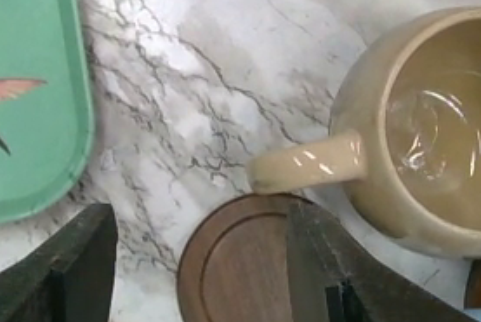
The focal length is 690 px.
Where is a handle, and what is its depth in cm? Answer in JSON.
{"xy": [336, 159], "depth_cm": 25.6}
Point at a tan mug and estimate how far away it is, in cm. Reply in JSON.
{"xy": [462, 145], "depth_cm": 32.5}
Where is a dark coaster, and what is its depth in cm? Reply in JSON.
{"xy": [235, 298], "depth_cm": 32.8}
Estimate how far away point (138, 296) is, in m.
0.332
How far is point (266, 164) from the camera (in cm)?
26.4
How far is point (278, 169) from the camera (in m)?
0.260
